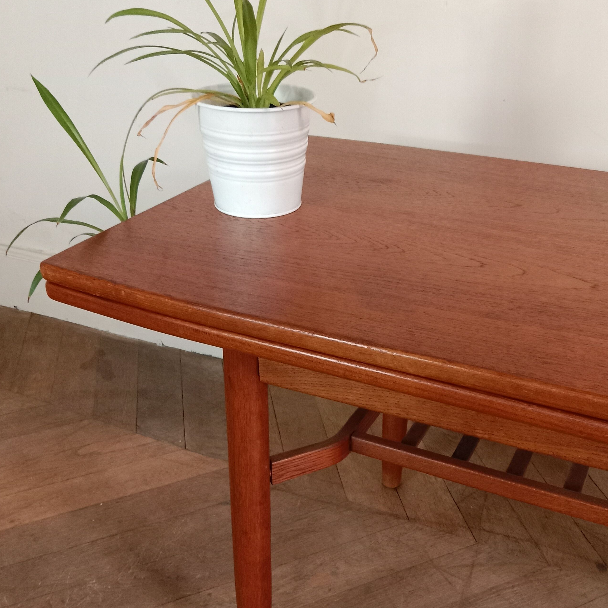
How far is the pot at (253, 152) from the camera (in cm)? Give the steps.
Opposite edges: (253, 108), (253, 218)
True size ≈ 12.2 cm
Apparent size = 218 - 108 = 110 px
Focal length ≈ 770 px
Distance = focal length · true size / apparent size = 770 · 12.2 / 110 = 85.4 cm
